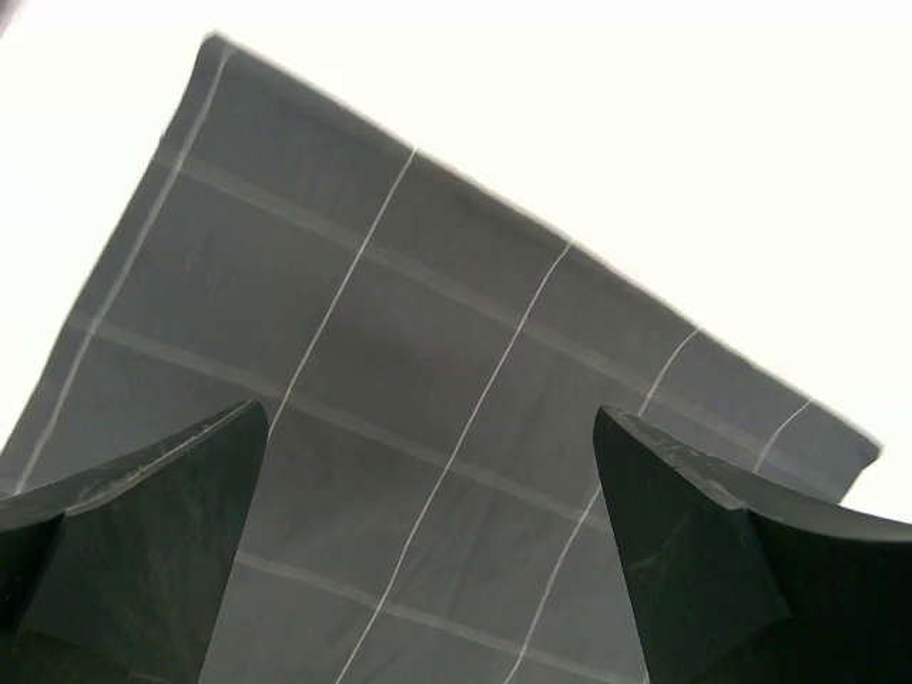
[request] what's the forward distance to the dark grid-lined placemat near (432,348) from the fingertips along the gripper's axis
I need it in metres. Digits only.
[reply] 0.116
